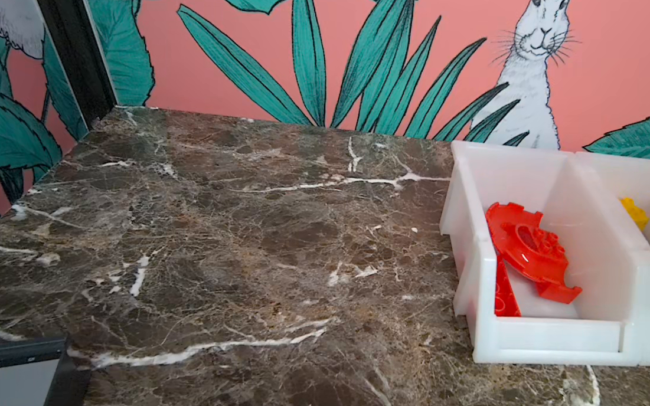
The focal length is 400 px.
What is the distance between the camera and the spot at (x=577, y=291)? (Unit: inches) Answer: 12 inches
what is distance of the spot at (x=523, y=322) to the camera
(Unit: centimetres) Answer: 24 centimetres
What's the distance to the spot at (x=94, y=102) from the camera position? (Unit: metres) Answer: 0.56 metres
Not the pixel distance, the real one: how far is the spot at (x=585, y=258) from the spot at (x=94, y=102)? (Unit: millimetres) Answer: 580 millimetres
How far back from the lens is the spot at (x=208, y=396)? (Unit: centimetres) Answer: 26 centimetres
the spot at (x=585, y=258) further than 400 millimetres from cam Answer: no
